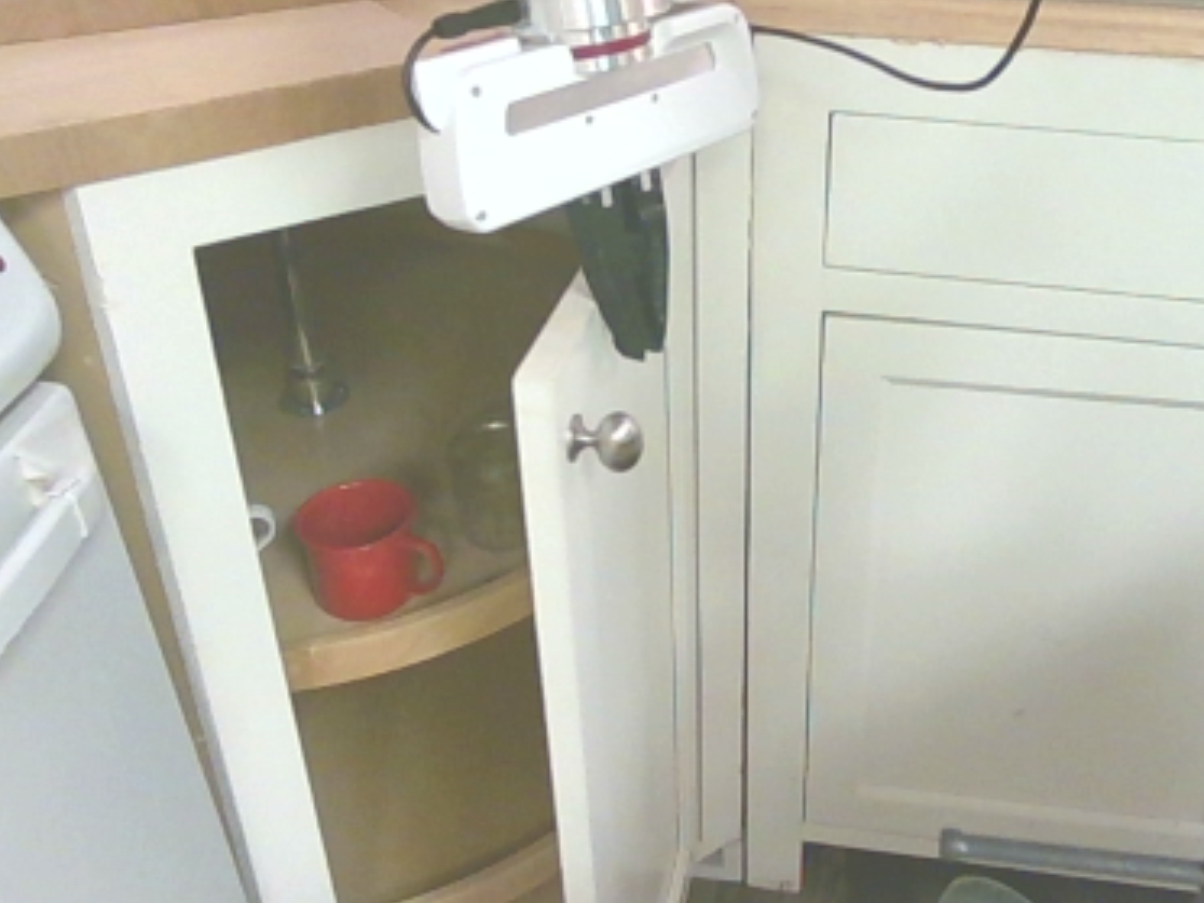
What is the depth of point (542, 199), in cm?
59.3
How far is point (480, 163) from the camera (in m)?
0.564
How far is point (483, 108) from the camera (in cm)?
56.1
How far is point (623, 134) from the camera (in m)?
0.623
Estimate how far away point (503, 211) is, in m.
0.578
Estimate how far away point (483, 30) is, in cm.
57.1
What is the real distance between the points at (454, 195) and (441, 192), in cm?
1.0
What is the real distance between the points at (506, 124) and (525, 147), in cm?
1.4
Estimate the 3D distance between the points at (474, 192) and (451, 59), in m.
0.059
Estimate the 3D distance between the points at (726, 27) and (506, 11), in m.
0.129
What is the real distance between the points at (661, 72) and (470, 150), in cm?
12.2
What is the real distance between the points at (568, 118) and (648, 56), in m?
0.061
